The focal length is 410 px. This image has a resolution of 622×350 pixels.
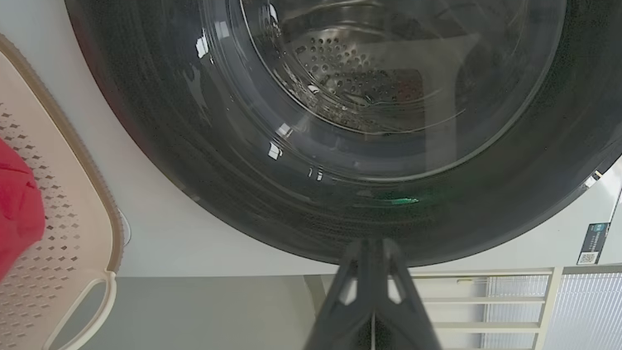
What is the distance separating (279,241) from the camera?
0.44m

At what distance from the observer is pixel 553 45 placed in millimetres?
322

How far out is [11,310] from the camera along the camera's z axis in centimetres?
45.0

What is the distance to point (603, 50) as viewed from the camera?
299 millimetres

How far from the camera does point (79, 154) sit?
1.579 ft

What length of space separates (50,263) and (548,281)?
68.24 inches

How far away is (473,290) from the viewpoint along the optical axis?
1.80 metres

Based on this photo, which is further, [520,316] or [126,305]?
[520,316]

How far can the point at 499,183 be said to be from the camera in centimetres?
37.4

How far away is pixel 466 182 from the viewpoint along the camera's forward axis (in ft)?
1.27

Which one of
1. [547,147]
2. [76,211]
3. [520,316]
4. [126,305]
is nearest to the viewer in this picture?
[547,147]

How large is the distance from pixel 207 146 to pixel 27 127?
0.643ft

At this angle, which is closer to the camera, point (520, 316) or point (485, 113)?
point (485, 113)

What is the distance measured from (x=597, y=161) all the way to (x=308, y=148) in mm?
283

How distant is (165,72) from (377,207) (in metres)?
0.24

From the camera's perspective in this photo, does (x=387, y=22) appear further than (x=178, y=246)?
No

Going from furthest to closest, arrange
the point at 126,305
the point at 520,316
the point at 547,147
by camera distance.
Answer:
1. the point at 520,316
2. the point at 126,305
3. the point at 547,147

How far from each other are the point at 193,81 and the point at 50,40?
147mm

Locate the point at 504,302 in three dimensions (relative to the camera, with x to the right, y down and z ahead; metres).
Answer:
(0.903, 0.597, 1.718)

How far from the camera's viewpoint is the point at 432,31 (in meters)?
0.38

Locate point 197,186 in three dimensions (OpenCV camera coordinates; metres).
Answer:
(-0.113, 0.014, 0.433)

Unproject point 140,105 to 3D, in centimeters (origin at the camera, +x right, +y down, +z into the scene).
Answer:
(-15.3, -6.2, 40.1)

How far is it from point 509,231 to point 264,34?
31.1 cm
